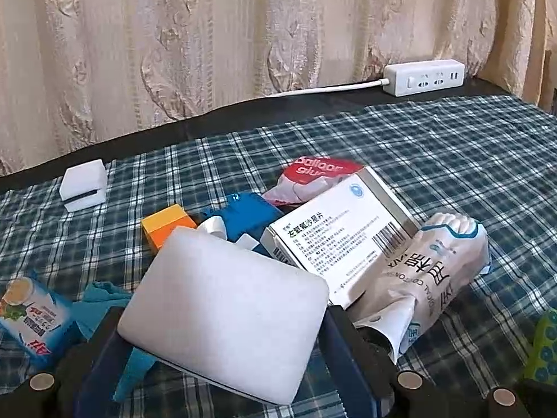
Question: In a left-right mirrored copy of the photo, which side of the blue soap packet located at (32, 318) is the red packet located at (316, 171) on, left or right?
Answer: left

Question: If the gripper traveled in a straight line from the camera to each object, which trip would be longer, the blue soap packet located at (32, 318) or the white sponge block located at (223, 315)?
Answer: the blue soap packet

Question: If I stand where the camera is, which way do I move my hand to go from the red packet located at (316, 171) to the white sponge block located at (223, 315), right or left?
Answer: left

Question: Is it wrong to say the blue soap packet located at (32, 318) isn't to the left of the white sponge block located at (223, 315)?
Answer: yes

